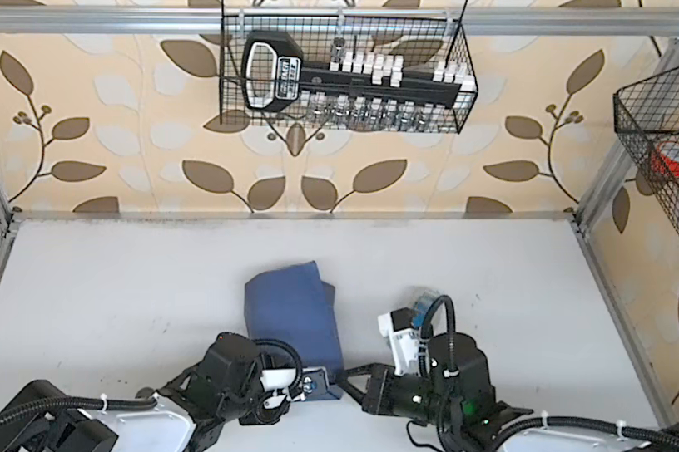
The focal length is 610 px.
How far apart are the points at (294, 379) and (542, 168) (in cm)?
71.2
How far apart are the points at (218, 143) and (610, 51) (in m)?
0.665
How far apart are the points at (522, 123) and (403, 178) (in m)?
0.227
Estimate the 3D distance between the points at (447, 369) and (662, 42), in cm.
69.5
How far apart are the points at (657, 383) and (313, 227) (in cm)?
66.2
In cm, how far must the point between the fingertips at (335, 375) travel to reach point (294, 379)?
11.6
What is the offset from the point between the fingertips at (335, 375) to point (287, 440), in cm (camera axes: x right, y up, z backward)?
-6.8, -10.5, -4.0
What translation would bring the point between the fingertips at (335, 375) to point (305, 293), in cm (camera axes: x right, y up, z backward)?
-3.3, 11.6, -13.1
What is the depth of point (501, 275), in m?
1.136
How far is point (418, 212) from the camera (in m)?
1.261
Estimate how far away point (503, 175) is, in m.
1.191
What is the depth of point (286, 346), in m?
0.810
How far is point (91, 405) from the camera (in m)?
0.544
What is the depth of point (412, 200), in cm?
123.6
